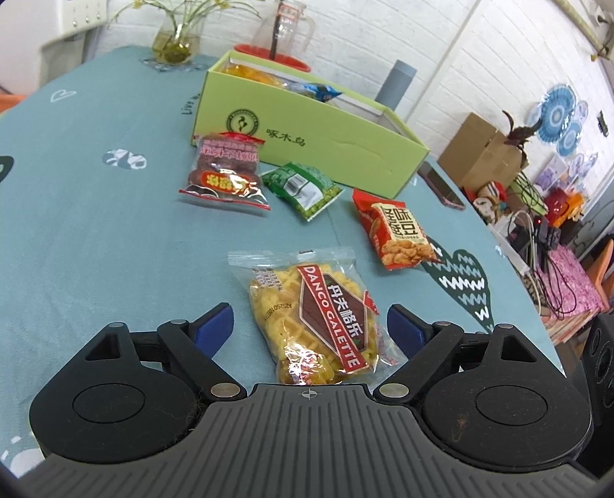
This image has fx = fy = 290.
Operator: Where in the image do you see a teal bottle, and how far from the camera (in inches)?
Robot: I can't spot any teal bottle.
Operator: Is the red-brown packet located at (225, 172) farther from the camera than point (213, 330)? Answer yes or no.
Robot: Yes.
Operator: Point to the flower vase, then give the depth in inches.
Robot: (177, 38), 17.8in
Operator: What's nearer the camera in this picture, point (476, 179) or point (317, 31)?
Robot: The nearer one is point (317, 31).
Operator: Give the pixel coordinates of an open green box.
Robot: (307, 130)
Operator: Point to a red bean packet, then give the depth in inches.
Robot: (395, 233), 11.2in
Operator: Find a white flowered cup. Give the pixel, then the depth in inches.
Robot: I don't see the white flowered cup anywhere in the frame.
